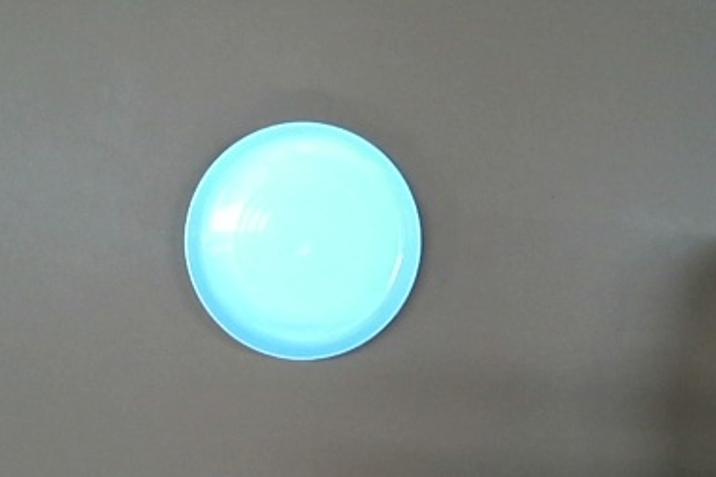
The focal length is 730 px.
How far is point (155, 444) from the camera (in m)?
0.602
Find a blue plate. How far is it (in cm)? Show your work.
Position in the image: (304, 242)
Edge pixels: (304, 123), (304, 361)
Apparent span = 361 - 123 = 238 px
Physical span ≈ 18.7 cm
Depth = focal length × physical span / apparent span = 730 × 18.7 / 238 = 57.4 cm
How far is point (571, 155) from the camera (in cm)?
59.1
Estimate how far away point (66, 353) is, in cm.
59.6
